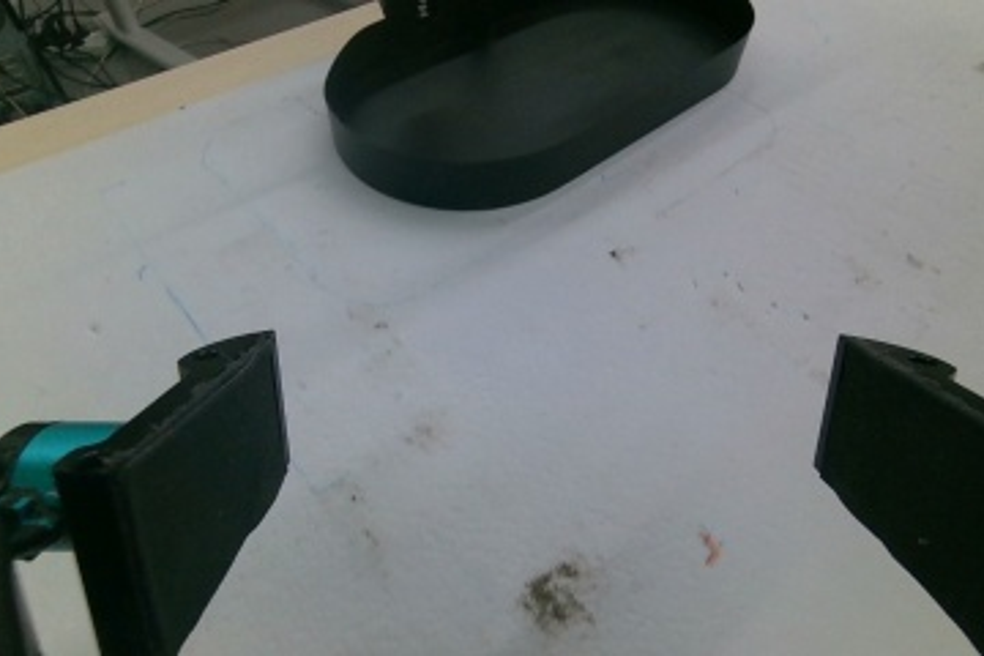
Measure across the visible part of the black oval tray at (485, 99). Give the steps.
True size ≈ 20.8 cm
Edges: (329, 105), (690, 105)
Size in pixels = 690 − 329 = 361 px
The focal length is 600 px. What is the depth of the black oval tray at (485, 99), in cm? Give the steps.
Distance from the camera = focal length × true size / size in pixels = 600 × 20.8 / 361 = 34.6 cm
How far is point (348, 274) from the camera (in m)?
0.27
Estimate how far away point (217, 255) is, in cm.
27.9
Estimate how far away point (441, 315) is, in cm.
26.0
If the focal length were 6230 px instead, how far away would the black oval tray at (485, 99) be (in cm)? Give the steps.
Distance from the camera = focal length × true size / size in pixels = 6230 × 20.8 / 361 = 359.0 cm
